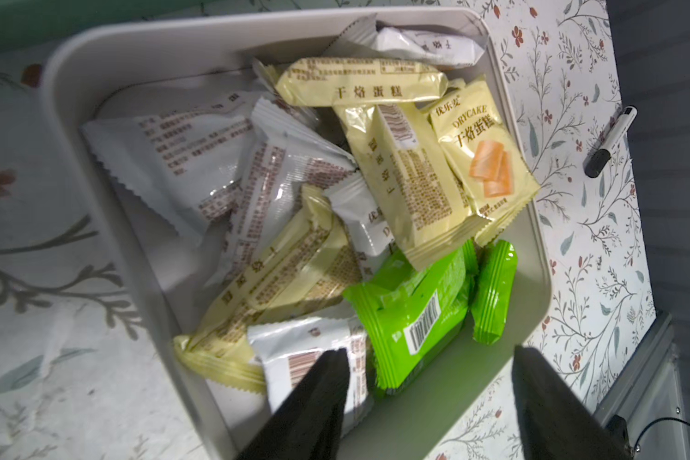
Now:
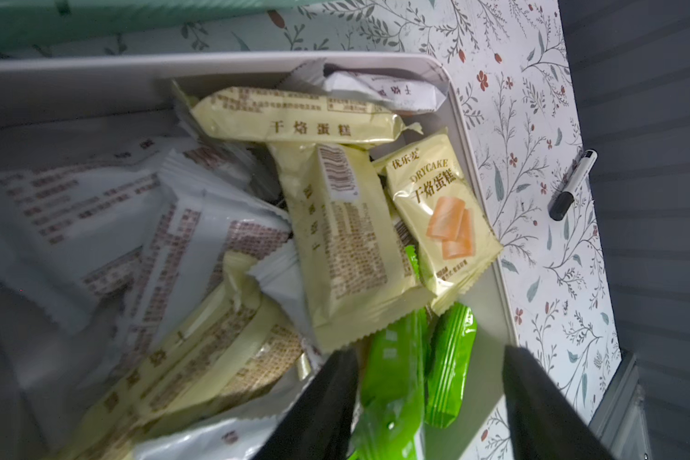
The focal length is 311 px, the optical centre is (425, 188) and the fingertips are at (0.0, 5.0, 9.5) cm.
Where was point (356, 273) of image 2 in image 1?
[428, 208]
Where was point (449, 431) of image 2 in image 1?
[491, 349]
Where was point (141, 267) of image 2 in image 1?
[242, 194]
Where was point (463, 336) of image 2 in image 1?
[506, 268]
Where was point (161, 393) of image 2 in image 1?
[264, 290]
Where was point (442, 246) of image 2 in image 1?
[483, 186]
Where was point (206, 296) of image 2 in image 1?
[290, 220]
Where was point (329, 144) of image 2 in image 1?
[385, 102]
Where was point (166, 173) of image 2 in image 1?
[256, 117]
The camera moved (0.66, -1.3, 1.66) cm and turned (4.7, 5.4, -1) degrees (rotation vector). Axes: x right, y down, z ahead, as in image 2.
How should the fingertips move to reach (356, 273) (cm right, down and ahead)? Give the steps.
Same point in image 1: (428, 208)
Lens distortion: small, but non-square pixels can throw off triangulation
Estimated depth ≈ 11.6 cm
Right of the camera ≈ -2.6 cm
Down from the camera ≈ 3.0 cm
From the fingertips = (right, down, depth) − fingertips = (-2.6, 3.0, 11.6) − (0.0, 5.0, 9.5) = (-2.6, -2.0, 2.1) cm
Between the fingers? no
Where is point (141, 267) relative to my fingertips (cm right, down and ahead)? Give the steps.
Same point in image 1: (242, 194)
Lens distortion: small
Without the rotation = (242, 194) rotated by (-4.7, -5.4, 1) degrees = (199, 217)
Parallax in x = 199 − 141 = 58 px
Pixels from centre = 199 − 425 = -226 px
Depth = (focal length × move right − pixels from centre × move ahead) ÷ parallax = (311 × 0.66 − (-226) × 1.66) ÷ 58 = (205.26 − (-375.16)) ÷ 58 = 580.42 ÷ 58 = 10.0 cm
Right of the camera ≈ -9.2 cm
Down from the camera ≈ 2.4 cm
From the fingertips = (right, down, depth) − fingertips = (-9.2, 2.4, 10.0) − (0.0, 5.0, 9.5) = (-9.2, -2.6, 0.5) cm
Between the fingers? no
